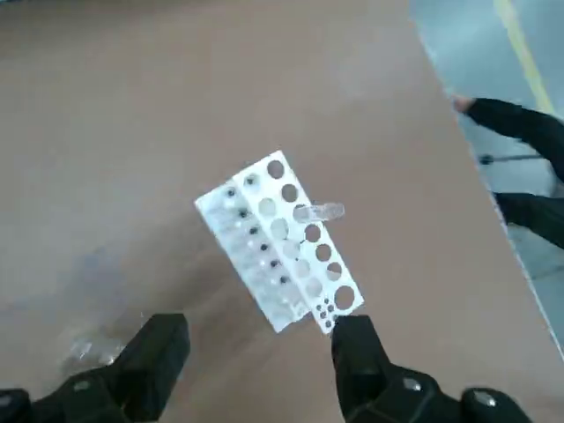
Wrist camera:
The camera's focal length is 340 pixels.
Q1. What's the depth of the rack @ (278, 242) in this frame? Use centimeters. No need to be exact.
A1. 40 cm

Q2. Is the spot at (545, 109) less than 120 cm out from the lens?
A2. nope

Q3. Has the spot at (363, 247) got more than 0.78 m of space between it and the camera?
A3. nope

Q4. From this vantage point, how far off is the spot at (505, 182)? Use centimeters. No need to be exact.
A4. 202 cm

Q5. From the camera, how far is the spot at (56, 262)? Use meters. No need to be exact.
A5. 0.38 m

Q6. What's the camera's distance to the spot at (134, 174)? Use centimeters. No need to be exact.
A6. 43 cm

